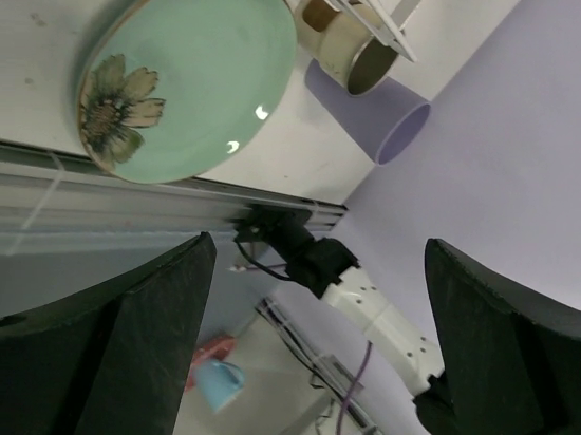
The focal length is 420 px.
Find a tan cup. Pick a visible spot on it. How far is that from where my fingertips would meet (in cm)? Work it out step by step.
Where the fingertips would meet: pixel (318, 244), depth ~ 14.9 cm
Tan cup: pixel (351, 55), depth ~ 35.4 cm
Forward = object depth - fingertip depth = 35.4 - 14.9 = 20.5 cm
Right of the fingertips ~ 2.0 cm
Down from the fingertips ~ -13.7 cm
Distance = sqrt(forward**2 + right**2 + down**2) = sqrt(20.5**2 + 2.0**2 + (-13.7)**2) = 24.7 cm
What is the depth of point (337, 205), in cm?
92.1
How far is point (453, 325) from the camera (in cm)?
11.5
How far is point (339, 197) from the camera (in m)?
0.873
